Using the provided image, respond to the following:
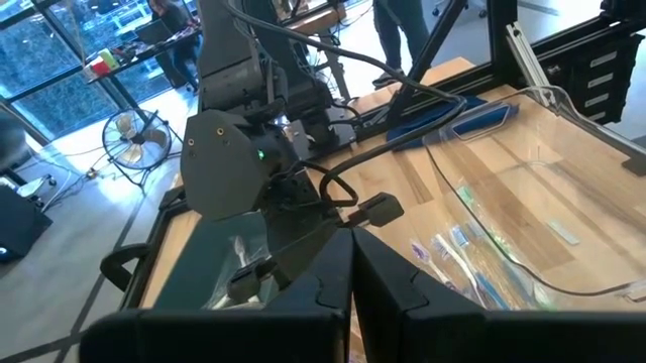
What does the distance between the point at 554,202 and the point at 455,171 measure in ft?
0.433

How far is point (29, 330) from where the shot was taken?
2.009m

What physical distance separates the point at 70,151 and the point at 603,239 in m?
5.124

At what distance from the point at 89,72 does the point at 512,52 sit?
170.93 inches

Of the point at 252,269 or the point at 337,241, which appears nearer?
the point at 337,241

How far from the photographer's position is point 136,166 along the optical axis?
307.7 cm

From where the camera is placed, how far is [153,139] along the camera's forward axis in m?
3.130

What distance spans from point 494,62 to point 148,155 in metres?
3.221

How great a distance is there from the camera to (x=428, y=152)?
21.15 inches

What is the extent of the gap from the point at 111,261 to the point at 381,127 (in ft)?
1.814

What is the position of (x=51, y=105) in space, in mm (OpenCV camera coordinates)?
(-3458, -1004, 4093)

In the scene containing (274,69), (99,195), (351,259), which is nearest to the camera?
(351,259)

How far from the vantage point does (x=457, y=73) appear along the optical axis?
677mm

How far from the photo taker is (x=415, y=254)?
15.87 inches

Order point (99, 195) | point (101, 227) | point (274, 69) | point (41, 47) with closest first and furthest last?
point (274, 69) < point (101, 227) < point (99, 195) < point (41, 47)

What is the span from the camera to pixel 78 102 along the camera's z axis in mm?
4119

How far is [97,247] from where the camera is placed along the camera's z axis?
8.114 ft

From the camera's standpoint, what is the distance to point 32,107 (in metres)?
4.080

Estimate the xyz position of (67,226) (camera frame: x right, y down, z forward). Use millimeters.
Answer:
(-2360, 383, 2959)

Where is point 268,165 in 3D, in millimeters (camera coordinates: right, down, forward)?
(-42, -14, 246)

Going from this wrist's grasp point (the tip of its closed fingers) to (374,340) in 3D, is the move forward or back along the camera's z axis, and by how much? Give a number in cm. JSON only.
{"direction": "back", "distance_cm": 3.3}

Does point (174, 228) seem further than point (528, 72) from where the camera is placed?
Yes

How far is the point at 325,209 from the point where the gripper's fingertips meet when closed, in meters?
0.165

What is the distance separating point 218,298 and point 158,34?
391.2cm

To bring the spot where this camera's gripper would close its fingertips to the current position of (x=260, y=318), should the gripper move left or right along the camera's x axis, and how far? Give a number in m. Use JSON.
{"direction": "left", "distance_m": 0.017}

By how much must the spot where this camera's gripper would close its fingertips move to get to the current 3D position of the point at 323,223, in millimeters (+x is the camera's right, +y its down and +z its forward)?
(-11, 12, 152)

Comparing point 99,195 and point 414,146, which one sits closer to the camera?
point 414,146
